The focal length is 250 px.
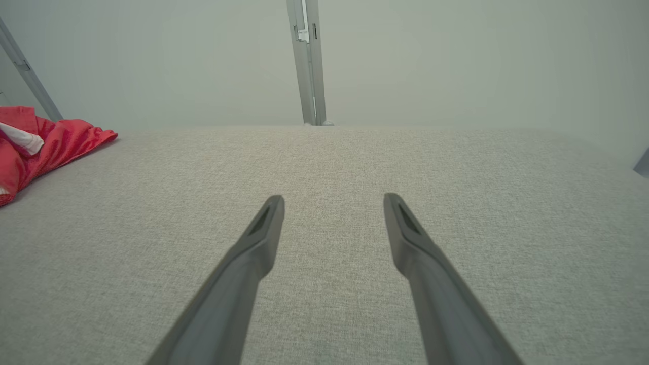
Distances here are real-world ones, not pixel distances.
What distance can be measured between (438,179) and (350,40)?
1.670 feet

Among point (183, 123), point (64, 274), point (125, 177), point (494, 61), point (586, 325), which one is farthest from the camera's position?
point (183, 123)

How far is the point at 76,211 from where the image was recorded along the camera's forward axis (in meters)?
0.286

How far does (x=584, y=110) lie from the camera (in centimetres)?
62.5

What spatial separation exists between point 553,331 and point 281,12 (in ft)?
2.449

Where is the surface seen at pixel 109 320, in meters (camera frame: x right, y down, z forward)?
(-0.163, 0.106, 0.183)

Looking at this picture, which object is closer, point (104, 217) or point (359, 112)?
point (104, 217)

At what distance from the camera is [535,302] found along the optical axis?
17.0cm

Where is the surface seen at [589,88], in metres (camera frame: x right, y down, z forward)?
(0.668, -0.234, 0.595)

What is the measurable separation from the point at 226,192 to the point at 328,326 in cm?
18.3

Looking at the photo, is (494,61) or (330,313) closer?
(330,313)

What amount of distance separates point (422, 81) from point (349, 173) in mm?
500

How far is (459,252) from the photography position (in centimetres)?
20.5

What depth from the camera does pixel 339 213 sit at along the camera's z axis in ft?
0.810

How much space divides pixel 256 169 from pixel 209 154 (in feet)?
0.322

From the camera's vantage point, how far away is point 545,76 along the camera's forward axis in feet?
1.970

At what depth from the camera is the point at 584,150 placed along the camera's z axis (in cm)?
33.3

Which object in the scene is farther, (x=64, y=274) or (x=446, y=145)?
(x=446, y=145)

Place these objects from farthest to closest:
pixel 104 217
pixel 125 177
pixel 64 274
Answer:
1. pixel 125 177
2. pixel 104 217
3. pixel 64 274

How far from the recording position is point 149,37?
0.706 meters

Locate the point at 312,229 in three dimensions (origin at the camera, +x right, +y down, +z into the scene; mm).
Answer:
(-11, 45, 233)

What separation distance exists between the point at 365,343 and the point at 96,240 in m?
0.275

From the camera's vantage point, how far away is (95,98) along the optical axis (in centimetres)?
85.9
